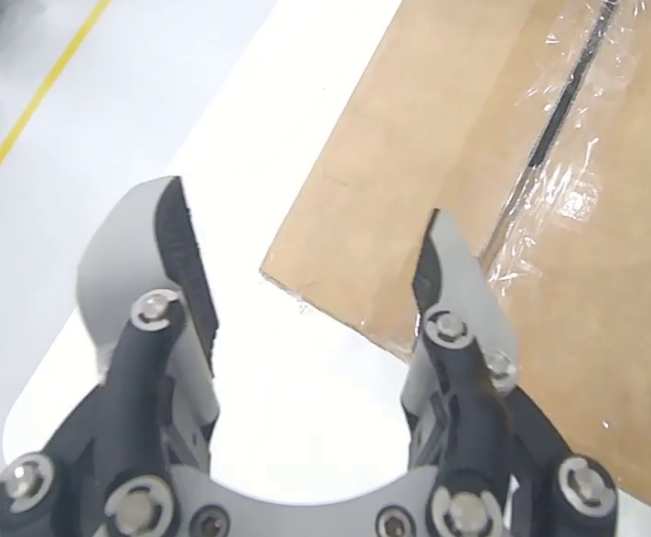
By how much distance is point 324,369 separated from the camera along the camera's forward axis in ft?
1.385

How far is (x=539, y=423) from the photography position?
0.276 ft

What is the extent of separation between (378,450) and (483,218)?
243 mm

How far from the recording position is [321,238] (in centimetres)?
26.4

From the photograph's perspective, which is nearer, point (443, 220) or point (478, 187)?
point (443, 220)

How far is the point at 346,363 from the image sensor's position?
41.4cm

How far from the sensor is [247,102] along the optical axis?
1.733ft

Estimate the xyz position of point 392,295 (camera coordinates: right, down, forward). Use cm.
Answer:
(3.6, 1.4, 23.8)

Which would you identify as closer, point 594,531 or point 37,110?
point 594,531

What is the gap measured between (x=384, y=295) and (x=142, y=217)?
15.9 cm

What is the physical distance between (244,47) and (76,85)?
907 millimetres

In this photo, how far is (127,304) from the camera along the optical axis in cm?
9.2

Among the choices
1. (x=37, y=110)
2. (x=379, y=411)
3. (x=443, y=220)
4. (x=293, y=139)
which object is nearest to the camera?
(x=443, y=220)

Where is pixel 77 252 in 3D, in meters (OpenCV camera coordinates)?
(-0.916, -0.054, 1.563)

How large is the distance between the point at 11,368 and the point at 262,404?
158.3 centimetres

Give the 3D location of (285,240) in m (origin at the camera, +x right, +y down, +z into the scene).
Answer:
(-0.025, -0.018, 0.274)

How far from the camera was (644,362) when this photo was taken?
7.43 inches

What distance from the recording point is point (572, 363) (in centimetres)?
19.9

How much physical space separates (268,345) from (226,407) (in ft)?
0.252

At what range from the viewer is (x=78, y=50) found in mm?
1878

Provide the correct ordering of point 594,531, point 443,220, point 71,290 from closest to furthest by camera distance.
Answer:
point 594,531, point 443,220, point 71,290

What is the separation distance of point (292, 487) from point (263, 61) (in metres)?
0.478

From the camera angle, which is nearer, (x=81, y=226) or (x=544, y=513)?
(x=544, y=513)
